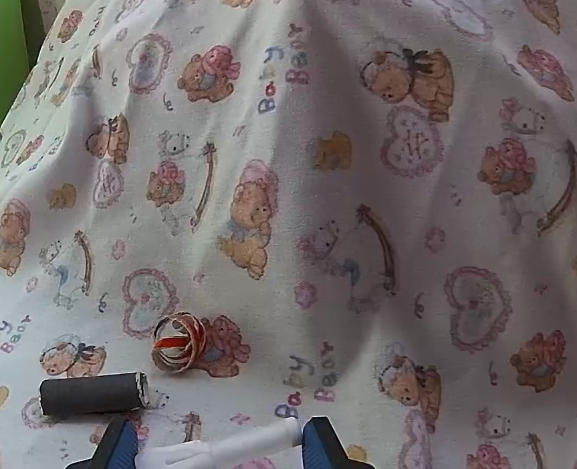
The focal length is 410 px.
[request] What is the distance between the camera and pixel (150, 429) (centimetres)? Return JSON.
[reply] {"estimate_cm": 14.7}
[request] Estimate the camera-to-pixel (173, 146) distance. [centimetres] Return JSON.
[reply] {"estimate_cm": 19.9}
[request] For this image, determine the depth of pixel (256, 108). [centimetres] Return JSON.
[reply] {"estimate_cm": 17.0}
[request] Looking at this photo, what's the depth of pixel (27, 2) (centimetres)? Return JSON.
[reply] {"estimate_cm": 39.9}
